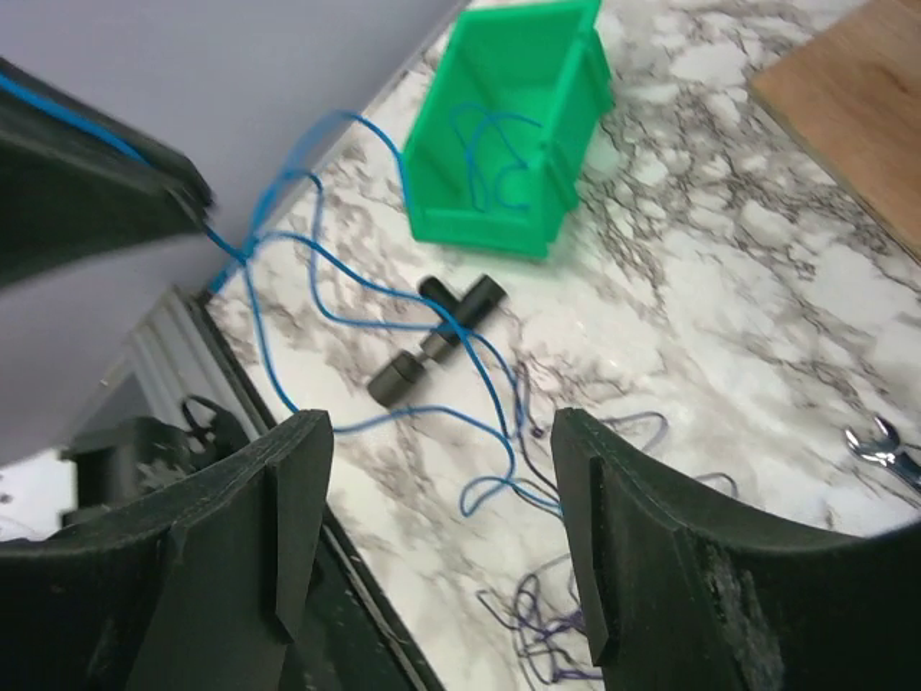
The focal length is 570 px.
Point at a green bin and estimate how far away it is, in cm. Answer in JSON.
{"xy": [520, 94], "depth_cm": 49.5}
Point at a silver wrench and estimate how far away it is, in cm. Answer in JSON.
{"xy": [884, 452], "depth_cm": 30.1}
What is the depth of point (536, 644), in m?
0.350
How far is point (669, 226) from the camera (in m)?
0.398
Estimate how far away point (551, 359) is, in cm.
40.6
